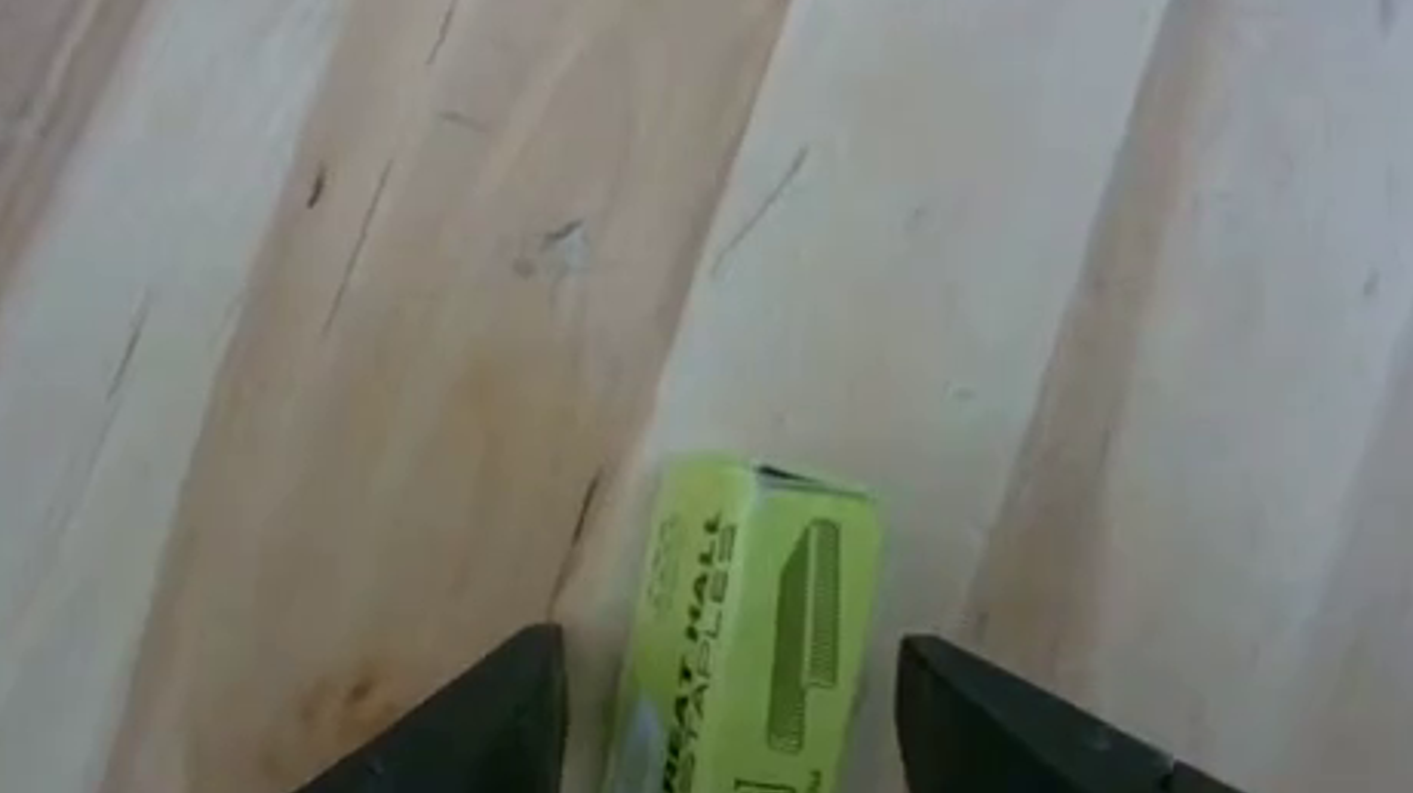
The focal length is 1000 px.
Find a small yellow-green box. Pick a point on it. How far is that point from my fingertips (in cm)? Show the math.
Where the fingertips would meet: at (734, 677), depth ≈ 11.0 cm
Small yellow-green box: at (744, 754), depth ≈ 8.5 cm
Forward = object depth - fingertip depth = 8.5 - 11.0 = -2.5 cm
Right of the fingertips ≈ -0.1 cm
Down from the fingertips ≈ 0.2 cm
Straight-line distance = √(forward² + right² + down²) = √((-2.5)² + (-0.1)² + 0.2²) = 2.5 cm
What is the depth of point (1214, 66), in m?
0.103
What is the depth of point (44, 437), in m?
0.087
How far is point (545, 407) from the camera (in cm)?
9.5
